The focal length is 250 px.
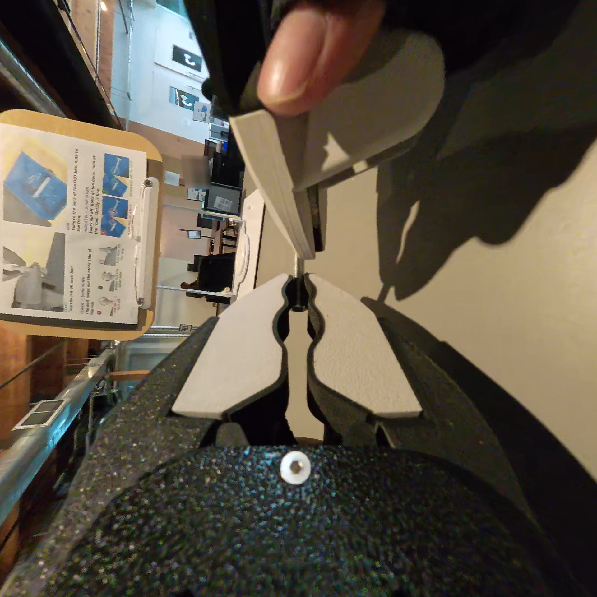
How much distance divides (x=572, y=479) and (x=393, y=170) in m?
0.145

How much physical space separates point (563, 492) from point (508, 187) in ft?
0.321

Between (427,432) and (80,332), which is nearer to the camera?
(427,432)

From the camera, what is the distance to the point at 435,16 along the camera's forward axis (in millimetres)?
62

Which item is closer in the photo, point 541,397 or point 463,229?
point 541,397

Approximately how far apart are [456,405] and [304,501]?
1.83 inches

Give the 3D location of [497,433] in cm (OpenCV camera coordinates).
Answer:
(7.0, 4.8, 8.8)

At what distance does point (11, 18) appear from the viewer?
232.7cm

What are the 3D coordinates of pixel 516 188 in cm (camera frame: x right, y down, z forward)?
(7.7, -3.9, 8.9)

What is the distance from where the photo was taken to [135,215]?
40.1cm

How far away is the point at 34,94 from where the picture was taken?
244.8cm

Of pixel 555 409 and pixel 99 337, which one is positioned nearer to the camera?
pixel 555 409

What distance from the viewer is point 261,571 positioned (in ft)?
0.125

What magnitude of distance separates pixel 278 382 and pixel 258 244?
0.324 metres

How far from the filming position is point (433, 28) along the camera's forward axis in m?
0.063

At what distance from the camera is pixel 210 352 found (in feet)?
0.266

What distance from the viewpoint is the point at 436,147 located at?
119 millimetres

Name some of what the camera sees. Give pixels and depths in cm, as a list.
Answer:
- instruction sheet (74, 223): 39.3 cm
- nut (297, 295): 12.5 cm
